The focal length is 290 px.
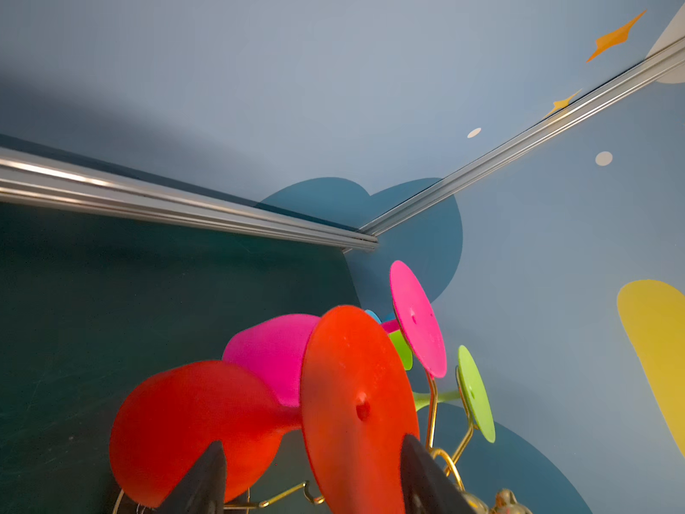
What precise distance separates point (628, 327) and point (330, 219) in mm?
635

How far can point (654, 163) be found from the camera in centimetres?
62.1

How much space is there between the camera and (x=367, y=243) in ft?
2.681

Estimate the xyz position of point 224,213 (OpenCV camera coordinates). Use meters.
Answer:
(-0.172, -0.057, 0.405)

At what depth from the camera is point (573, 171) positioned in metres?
0.673

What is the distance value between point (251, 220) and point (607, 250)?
27.49 inches

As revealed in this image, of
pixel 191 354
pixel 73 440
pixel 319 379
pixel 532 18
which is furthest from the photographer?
pixel 532 18

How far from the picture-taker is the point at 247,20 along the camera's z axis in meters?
0.241

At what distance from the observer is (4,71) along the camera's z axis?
0.635ft

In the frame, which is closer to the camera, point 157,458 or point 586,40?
point 157,458

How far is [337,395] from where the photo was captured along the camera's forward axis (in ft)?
0.311

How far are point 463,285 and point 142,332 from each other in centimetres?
69.9

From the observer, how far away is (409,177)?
67.3cm

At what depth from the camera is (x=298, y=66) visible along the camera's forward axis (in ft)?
0.981

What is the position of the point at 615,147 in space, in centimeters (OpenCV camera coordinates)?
(52.0, -19.2, 64.6)

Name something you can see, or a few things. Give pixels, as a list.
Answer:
- red wine glass (192, 423)

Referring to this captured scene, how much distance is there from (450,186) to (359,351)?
72.0 centimetres

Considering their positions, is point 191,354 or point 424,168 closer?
point 191,354
